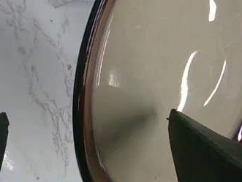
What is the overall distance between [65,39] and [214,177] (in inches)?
16.49

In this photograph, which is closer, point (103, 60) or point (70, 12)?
point (103, 60)

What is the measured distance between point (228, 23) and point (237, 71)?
0.136 feet

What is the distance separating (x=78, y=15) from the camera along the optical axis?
53.7 cm

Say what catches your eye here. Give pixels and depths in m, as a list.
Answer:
- beige-centred plate (180, 60): 0.176 m

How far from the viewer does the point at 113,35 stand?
13.1cm

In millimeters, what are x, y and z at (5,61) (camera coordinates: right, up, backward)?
(-151, 39, -360)

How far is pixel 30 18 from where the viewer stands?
0.42 meters

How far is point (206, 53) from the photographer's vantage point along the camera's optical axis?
0.626 ft

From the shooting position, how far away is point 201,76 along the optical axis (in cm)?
19.3

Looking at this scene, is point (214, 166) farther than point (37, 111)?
No

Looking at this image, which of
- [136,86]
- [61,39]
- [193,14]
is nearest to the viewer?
[136,86]

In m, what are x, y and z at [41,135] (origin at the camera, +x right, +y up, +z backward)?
(-0.106, -0.060, -0.378)

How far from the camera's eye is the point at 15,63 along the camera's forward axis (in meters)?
0.37

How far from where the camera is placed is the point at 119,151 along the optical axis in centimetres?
15.1

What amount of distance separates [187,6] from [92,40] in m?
0.09

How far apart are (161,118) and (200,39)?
0.180 feet

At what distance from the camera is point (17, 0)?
411 millimetres
